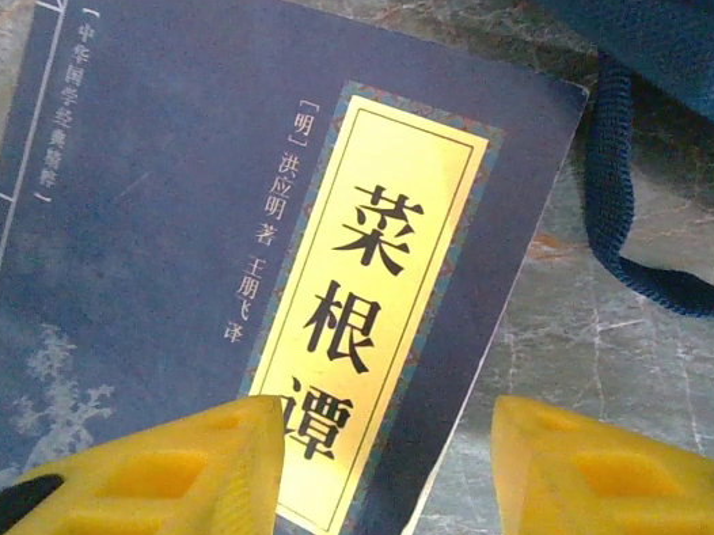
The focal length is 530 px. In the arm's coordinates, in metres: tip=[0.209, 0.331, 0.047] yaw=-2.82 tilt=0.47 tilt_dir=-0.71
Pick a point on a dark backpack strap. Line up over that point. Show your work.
Dark backpack strap: pixel (682, 292)
Going straight down, the gripper lands at: (414, 377)
Error right in the image ≈ 0.053 m
Error up in the image ≈ 0.020 m
Image right, in the arm's axes = (cos(yaw), sin(yaw)) = (cos(-2.82), sin(-2.82)) = (-0.949, -0.316)
Image up, in the arm's axes = (-sin(yaw), cos(yaw)) = (0.316, -0.949)
Move = error right * image right + error up * image up = 0.053 * (-0.949, -0.316) + 0.020 * (0.316, -0.949) = (-0.044, -0.036) m
New position = tip + move = (0.209, 0.331) + (-0.044, -0.036) = (0.165, 0.295) m
Length of the move = sqrt((-0.044)^2 + (-0.036)^2) = 0.057 m
Lined up already (within 0.02 m)? 0.057 >= 0.02, so no
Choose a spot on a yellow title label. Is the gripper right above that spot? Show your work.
Yellow title label: pixel (401, 171)
Going straight down, the gripper lands at: (414, 377)
Error right in the image ≈ -0.003 m
Error up in the image ≈ 0.044 m
Image right, in the arm's axes = (cos(yaw), sin(yaw)) = (cos(-2.82), sin(-2.82)) = (-0.949, -0.316)
Image up, in the arm's axes = (-sin(yaw), cos(yaw)) = (0.316, -0.949)
Move = error right * image right + error up * image up = -0.003 * (-0.949, -0.316) + 0.044 * (0.316, -0.949) = (0.017, -0.041) m
New position = tip + move = (0.209, 0.331) + (0.017, -0.041) = (0.226, 0.290) m
Length of the move = sqrt(0.017^2 + (-0.041)^2) = 0.044 m
Lined up (within 0.02 m)? 0.044 >= 0.02, so no
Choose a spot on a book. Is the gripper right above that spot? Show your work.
Book: pixel (255, 192)
Going straight down, the gripper lands at: (414, 377)
Error right in the image ≈ -0.038 m
Error up in the image ≈ 0.040 m
Image right, in the arm's axes = (cos(yaw), sin(yaw)) = (cos(-2.82), sin(-2.82)) = (-0.949, -0.316)
Image up, in the arm's axes = (-sin(yaw), cos(yaw)) = (0.316, -0.949)
Move = error right * image right + error up * image up = -0.038 * (-0.949, -0.316) + 0.040 * (0.316, -0.949) = (0.049, -0.026) m
New position = tip + move = (0.209, 0.331) + (0.049, -0.026) = (0.258, 0.305) m
Length of the move = sqrt(0.049^2 + (-0.026)^2) = 0.055 m
Lined up (within 0.02 m)? 0.055 >= 0.02, so no
